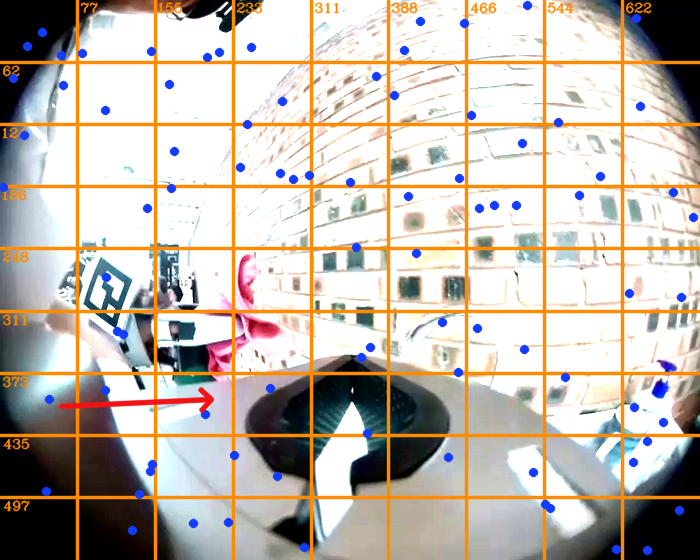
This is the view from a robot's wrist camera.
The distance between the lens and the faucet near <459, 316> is seventeen centimetres.
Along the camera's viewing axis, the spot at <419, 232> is twenty-seven centimetres out.
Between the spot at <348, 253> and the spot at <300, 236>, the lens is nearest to the spot at <348, 253>.
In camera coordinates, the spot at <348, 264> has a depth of thirty-seven centimetres.
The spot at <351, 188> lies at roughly thirty-five centimetres from the camera.
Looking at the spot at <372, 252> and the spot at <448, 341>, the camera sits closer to the spot at <448, 341>.
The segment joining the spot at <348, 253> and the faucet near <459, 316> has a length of twenty-six centimetres.
